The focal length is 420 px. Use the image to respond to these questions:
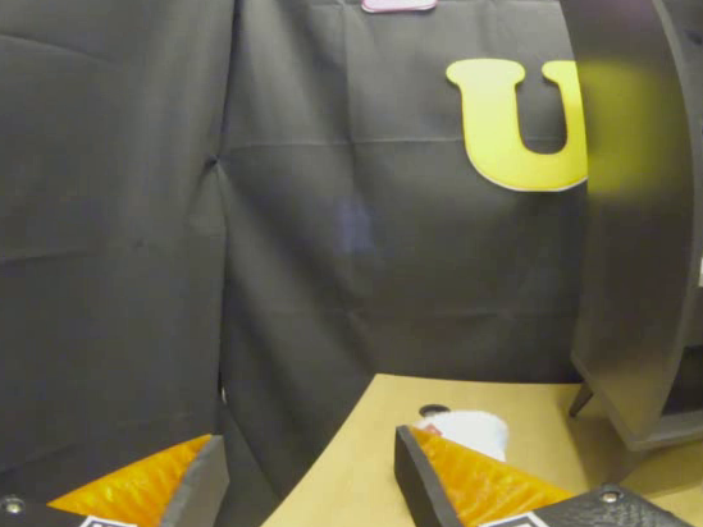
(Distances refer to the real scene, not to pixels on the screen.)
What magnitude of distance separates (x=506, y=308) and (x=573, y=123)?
0.453 meters

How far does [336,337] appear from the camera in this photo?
881mm

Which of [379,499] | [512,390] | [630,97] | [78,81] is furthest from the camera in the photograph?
[512,390]

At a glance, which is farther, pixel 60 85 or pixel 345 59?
pixel 345 59

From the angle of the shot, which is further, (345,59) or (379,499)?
(345,59)

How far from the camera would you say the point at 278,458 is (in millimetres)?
1003

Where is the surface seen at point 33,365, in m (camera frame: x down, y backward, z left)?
(0.194, -0.478, 0.484)

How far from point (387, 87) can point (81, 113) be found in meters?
0.627

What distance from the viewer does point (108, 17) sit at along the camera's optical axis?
56.8cm

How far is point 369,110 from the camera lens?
82.2 centimetres

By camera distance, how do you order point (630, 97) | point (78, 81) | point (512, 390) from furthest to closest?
1. point (512, 390)
2. point (78, 81)
3. point (630, 97)

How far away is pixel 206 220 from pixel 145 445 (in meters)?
0.555

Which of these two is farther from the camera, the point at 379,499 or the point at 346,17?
the point at 346,17

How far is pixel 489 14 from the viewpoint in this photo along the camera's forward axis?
2.498 ft

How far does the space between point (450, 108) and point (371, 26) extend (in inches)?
12.44

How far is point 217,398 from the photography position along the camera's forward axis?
0.858 m

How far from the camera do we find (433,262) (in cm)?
80.7

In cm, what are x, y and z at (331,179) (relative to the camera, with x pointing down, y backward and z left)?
(-19.9, -84.1, 4.1)

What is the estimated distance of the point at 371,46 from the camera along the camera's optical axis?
824mm

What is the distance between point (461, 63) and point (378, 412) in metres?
0.821

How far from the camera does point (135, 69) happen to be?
0.649 metres

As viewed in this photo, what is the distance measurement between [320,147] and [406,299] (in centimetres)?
40.8

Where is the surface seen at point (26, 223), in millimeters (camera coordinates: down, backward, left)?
(-60, -477, 493)
